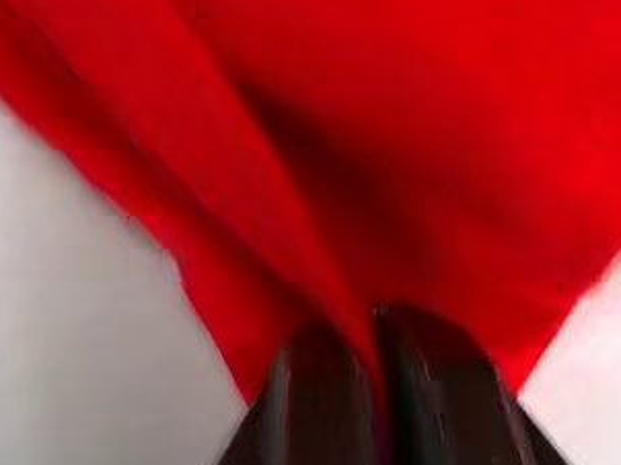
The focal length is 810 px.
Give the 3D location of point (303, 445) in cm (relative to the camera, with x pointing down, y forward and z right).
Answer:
(1.7, 6.5, -0.1)

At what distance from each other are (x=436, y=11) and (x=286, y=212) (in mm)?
36

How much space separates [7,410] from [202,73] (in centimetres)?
5.2

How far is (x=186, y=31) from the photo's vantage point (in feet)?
0.36

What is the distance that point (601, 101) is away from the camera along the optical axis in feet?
0.35

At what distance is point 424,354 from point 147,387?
0.155 feet

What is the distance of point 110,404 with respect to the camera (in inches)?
4.25

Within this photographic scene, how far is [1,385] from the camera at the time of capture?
0.11 m

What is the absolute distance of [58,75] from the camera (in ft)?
0.38

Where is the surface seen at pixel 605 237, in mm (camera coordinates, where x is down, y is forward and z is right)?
(1, 98, 36)

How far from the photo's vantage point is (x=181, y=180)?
0.10m

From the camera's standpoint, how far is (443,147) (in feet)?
0.32

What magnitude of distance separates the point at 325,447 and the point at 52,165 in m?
0.07

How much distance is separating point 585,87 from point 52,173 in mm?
75

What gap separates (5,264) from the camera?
4.52 inches

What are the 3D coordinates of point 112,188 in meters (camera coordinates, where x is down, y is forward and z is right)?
(-0.006, 0.108, -0.027)

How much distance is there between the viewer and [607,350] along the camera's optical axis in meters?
0.10

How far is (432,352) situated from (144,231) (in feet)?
0.16
